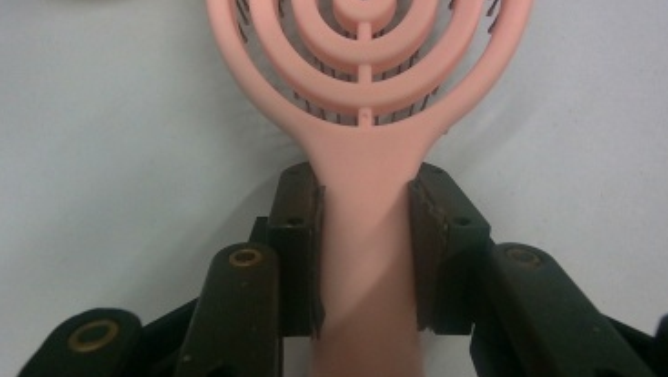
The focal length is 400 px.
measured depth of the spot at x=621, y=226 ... 4.3 inches
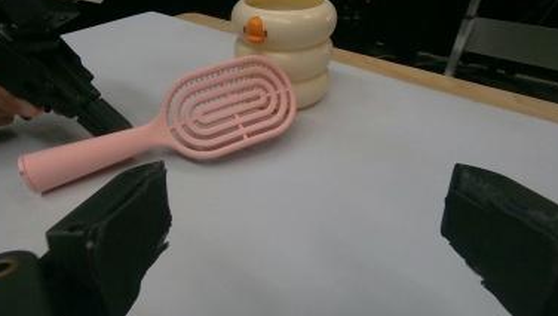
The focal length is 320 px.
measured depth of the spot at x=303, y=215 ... 9.1 inches
